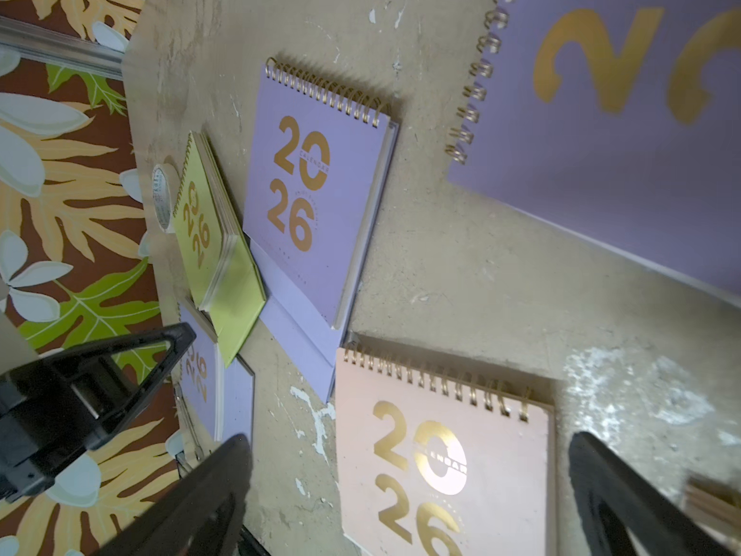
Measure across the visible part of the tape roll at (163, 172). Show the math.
Real span ≈ 9.7 cm
Edges: (161, 228), (166, 163)
Apparent span = √((166 − 161)² + (228 − 163)²) = 65 px
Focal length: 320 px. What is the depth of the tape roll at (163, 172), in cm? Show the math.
Depth = focal length × real span / apparent span = 320 × 9.7 / 65 = 47.8 cm
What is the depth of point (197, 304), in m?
0.41
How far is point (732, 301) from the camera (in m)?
0.10
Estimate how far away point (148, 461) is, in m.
0.63
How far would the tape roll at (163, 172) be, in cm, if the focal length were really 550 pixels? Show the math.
Depth = focal length × real span / apparent span = 550 × 9.7 / 65 = 82.1 cm
